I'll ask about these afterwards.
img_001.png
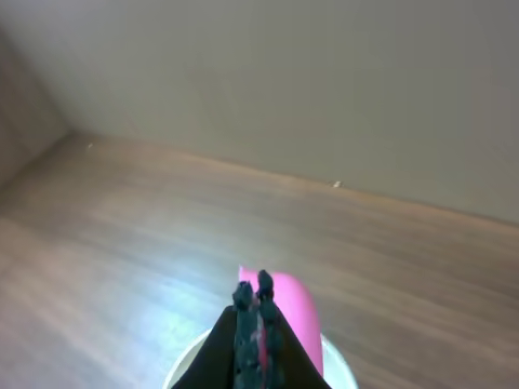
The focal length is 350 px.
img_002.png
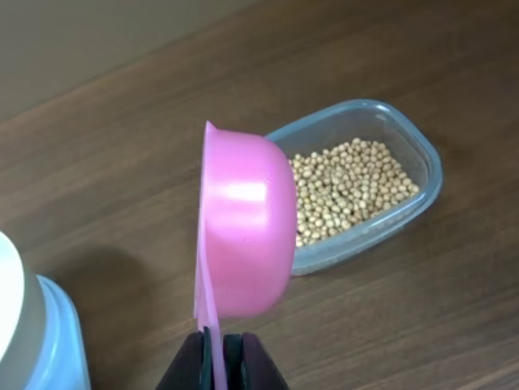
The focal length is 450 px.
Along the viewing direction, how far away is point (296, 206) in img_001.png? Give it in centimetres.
54.0 centimeters
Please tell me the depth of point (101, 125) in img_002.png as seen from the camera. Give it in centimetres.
53.9 centimeters
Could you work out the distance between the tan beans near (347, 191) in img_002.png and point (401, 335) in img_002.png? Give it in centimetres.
11.8 centimeters
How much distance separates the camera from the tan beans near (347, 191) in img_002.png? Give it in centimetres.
37.7 centimeters
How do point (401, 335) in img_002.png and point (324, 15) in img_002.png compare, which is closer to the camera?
point (401, 335) in img_002.png
